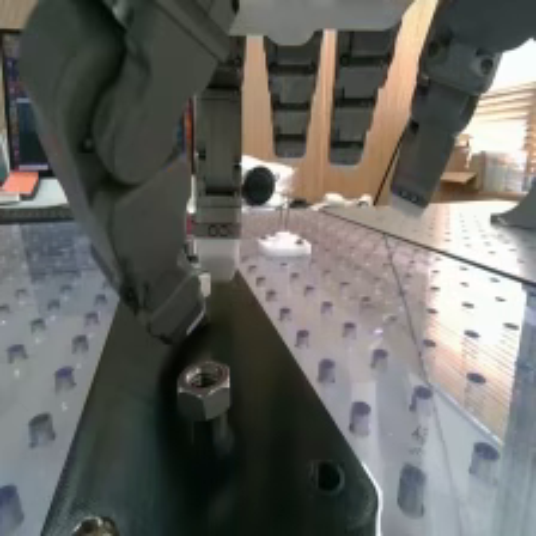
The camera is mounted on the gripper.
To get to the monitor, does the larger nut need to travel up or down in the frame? up
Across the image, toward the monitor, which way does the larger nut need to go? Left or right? left
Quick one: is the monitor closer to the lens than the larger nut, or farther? farther
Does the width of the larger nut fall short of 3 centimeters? Yes.
